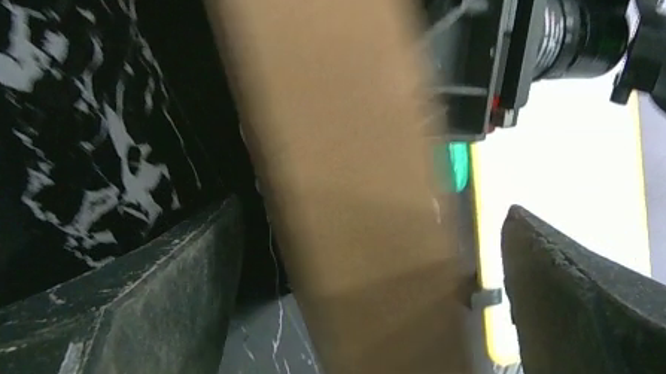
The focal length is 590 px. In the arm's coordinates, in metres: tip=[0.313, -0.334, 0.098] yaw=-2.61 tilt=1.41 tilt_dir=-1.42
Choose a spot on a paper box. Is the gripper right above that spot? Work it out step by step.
Paper box: at (343, 155)
Going straight down, the gripper lands at: (368, 216)
Offset right in the image ~ -0.016 m
Offset up in the image ~ 0.012 m
Image right, in the arm's axes = (cos(yaw), sin(yaw)) = (cos(-2.61), sin(-2.61)) = (-0.862, -0.507)
Image up, in the arm's axes = (-sin(yaw), cos(yaw)) = (0.507, -0.862)
Move = offset right * image right + offset up * image up = -0.016 * (-0.862, -0.507) + 0.012 * (0.507, -0.862) = (0.020, -0.002) m
Goal = tip + move = (0.313, -0.334) + (0.020, -0.002) = (0.333, -0.336) m
Distance to move = sqrt(0.020**2 + (-0.002)**2) = 0.02010 m
Lined up (within 0.02 m)? 0.02010 >= 0.02, so no
